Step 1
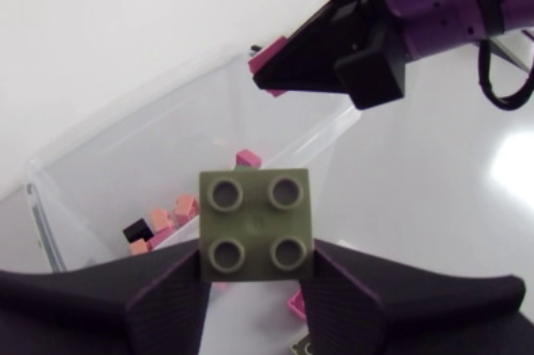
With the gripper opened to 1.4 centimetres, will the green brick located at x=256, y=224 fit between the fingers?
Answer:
No.
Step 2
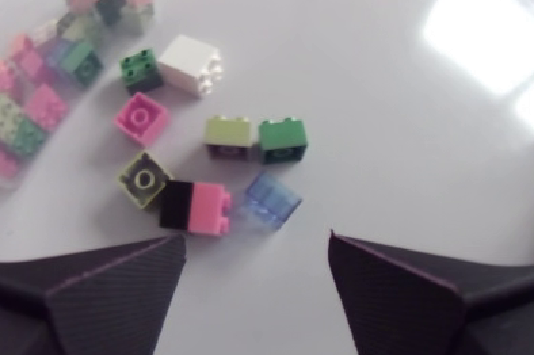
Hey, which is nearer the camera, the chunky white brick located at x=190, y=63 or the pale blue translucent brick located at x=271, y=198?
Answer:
pale blue translucent brick
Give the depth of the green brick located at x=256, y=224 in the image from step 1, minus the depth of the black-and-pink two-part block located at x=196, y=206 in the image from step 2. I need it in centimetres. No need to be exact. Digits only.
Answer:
-11
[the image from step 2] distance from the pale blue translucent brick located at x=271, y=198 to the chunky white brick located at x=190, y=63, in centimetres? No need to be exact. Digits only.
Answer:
12
